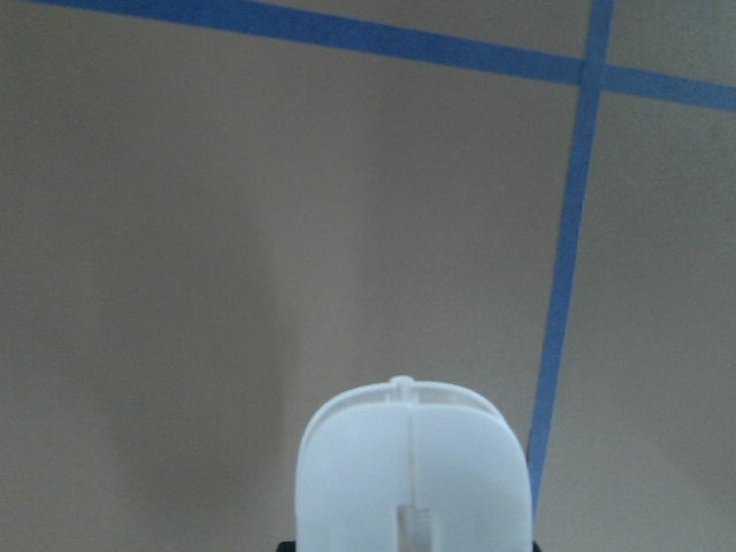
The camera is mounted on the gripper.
Between the point at (x=535, y=290) and the point at (x=403, y=116), the one closer to the camera is the point at (x=403, y=116).
The point at (x=87, y=160) lies at roughly 0.17 metres from the camera.
For the point at (x=698, y=338) versus the point at (x=105, y=120), the deeper object is the point at (x=698, y=338).
The distance separating the point at (x=403, y=116) and the point at (x=450, y=192) is roughly 0.03 metres.
The actual distance between the point at (x=535, y=290) and the point at (x=269, y=319) is close to 0.11 metres.
Looking through the camera, the point at (x=450, y=192) is about 0.20 metres away.
